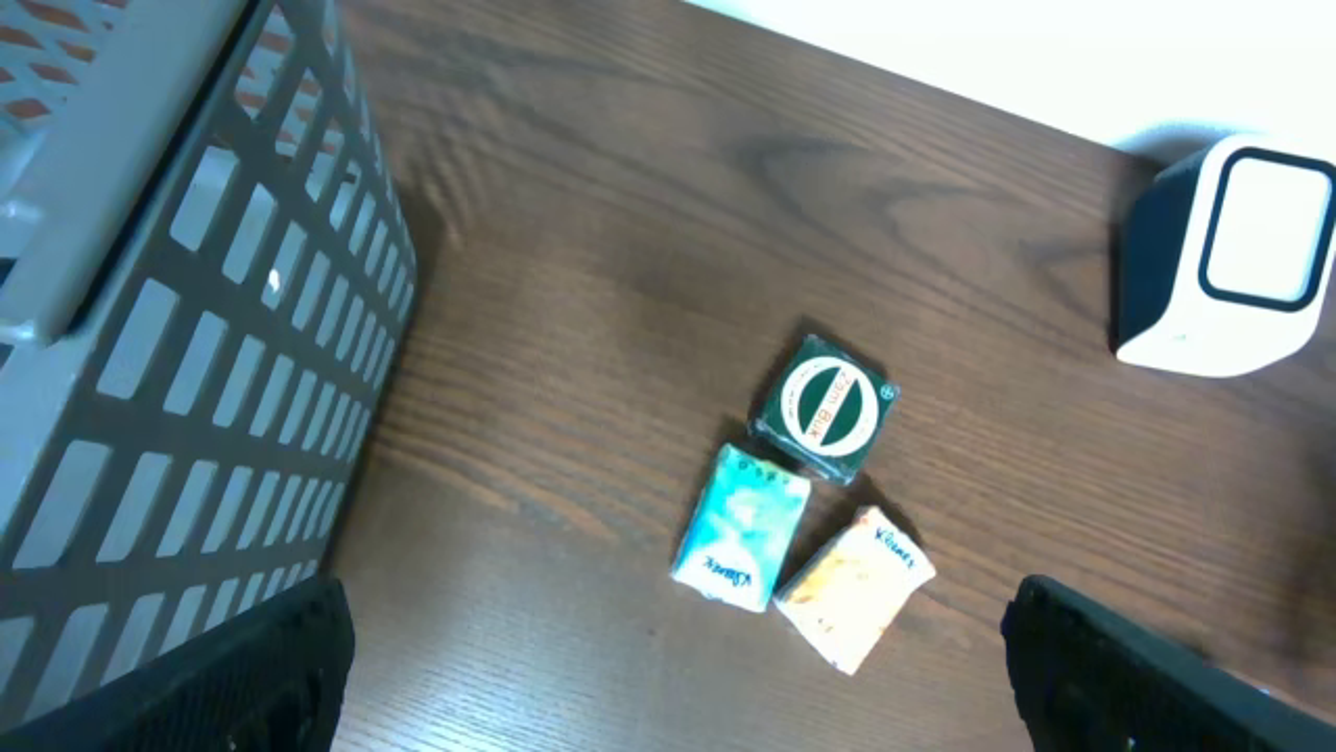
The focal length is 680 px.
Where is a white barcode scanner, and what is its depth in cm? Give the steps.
Location: (1226, 228)
Edges: (1214, 374), (1236, 137)
Size in pixels = sqrt((1236 - 1214)**2 + (374 - 137)**2) = 238 px
Real size ~ 14.2 cm
Distance = focal length * real size / size in pixels = 680 * 14.2 / 238 = 40.6 cm
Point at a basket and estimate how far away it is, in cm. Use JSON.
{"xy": [211, 260], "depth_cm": 16.5}
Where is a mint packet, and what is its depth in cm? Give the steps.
Location: (754, 498)
Edges: (715, 598), (766, 463)
Size in pixels = sqrt((766 - 715)**2 + (598 - 463)**2) = 144 px
Real size ~ 7.4 cm
Distance = focal length * real size / size in pixels = 680 * 7.4 / 144 = 34.9 cm
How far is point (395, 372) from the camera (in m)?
0.383
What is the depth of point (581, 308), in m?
0.403
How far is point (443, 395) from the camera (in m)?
0.383
